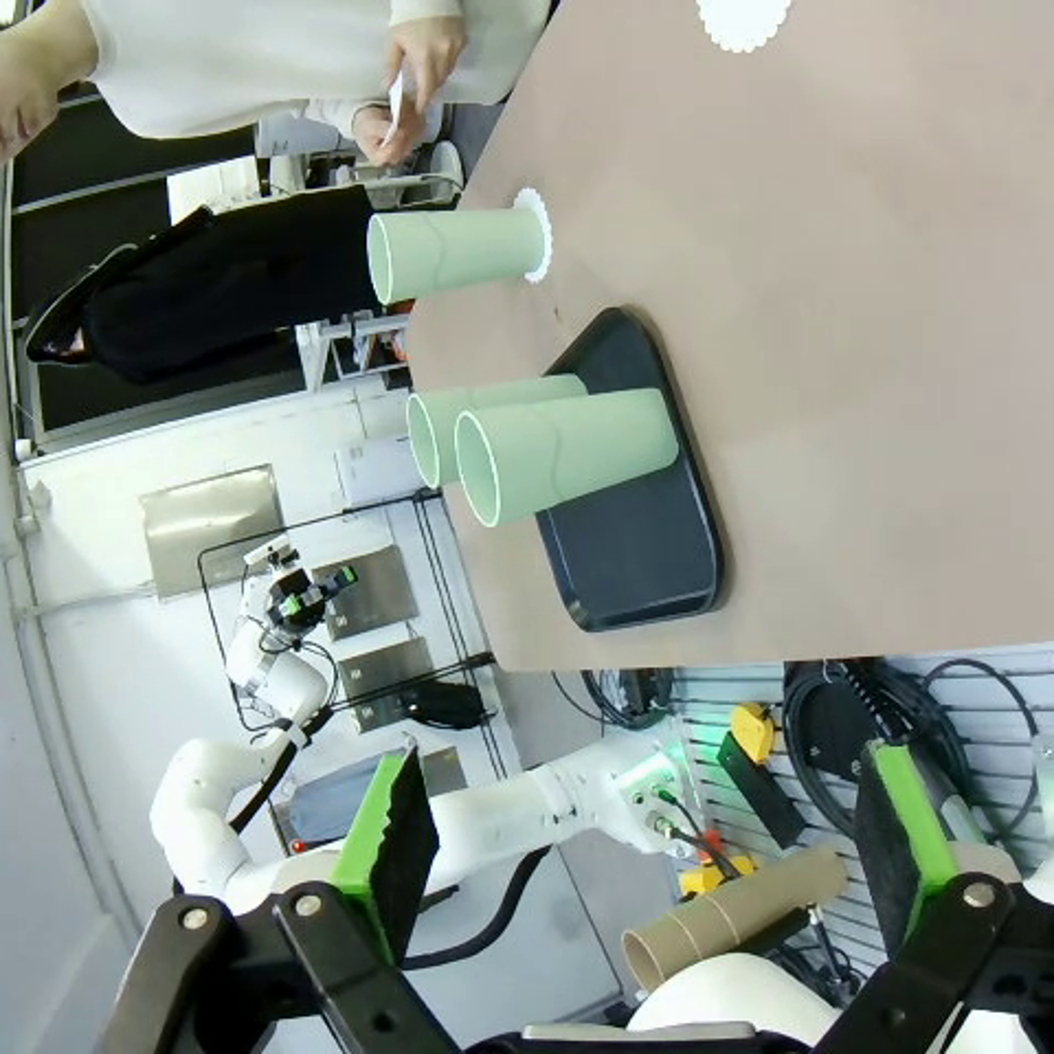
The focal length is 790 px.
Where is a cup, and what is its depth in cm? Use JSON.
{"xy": [528, 455], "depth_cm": 54.6}
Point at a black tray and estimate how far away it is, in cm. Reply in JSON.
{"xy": [631, 547], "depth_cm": 73.7}
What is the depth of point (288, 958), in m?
0.09
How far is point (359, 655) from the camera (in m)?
4.21
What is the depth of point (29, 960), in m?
2.12
